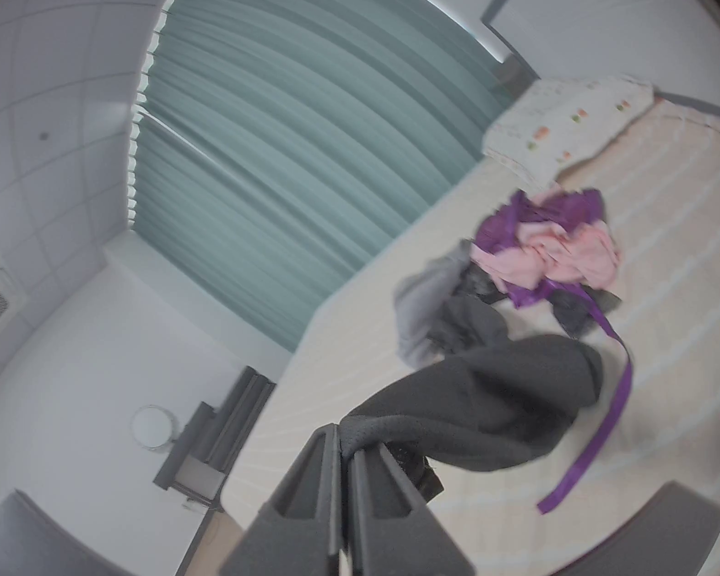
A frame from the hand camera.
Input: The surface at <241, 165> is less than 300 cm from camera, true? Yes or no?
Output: Yes
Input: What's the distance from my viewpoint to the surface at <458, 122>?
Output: Its depth is about 118 cm.
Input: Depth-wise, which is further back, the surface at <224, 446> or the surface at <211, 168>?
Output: It would be the surface at <224, 446>.
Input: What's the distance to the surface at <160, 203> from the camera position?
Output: About 193 cm from the camera.
